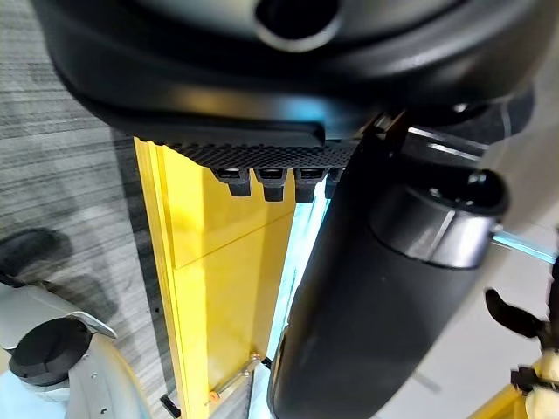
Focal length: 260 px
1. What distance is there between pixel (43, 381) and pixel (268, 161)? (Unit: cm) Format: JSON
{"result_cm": 45.2}
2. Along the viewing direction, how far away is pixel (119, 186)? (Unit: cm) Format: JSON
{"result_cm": 65.5}
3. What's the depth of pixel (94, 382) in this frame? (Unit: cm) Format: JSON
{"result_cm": 32.5}
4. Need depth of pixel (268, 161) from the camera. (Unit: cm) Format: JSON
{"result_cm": 8.1}
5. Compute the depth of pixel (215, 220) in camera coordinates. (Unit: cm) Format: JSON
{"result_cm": 51.9}
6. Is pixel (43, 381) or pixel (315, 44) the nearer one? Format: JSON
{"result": "pixel (315, 44)"}
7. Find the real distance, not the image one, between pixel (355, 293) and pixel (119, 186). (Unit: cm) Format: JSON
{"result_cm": 74.3}
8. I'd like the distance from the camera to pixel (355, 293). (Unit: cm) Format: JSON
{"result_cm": 6.8}
